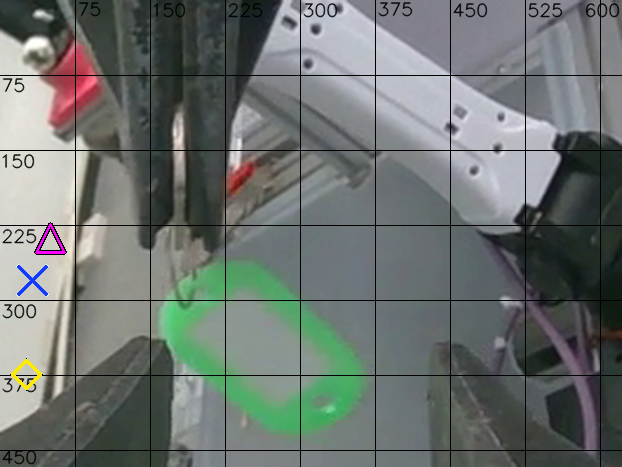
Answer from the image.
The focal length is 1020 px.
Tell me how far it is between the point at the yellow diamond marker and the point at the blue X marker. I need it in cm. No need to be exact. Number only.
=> 31
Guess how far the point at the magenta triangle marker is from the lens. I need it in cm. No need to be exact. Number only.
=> 319
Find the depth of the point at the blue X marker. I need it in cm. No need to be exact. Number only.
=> 305
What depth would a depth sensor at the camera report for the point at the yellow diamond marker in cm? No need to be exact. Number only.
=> 288
